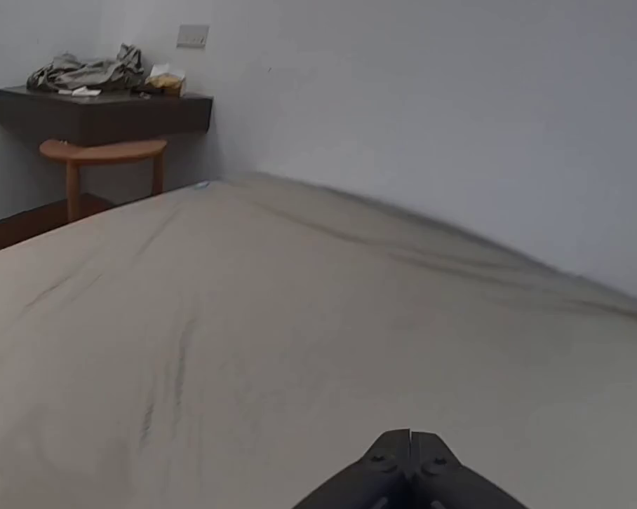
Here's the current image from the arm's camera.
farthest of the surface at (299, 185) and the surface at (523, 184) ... surface at (299, 185)
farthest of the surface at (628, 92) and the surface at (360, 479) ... surface at (628, 92)
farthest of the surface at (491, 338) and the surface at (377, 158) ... surface at (377, 158)
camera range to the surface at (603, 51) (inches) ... 35.1
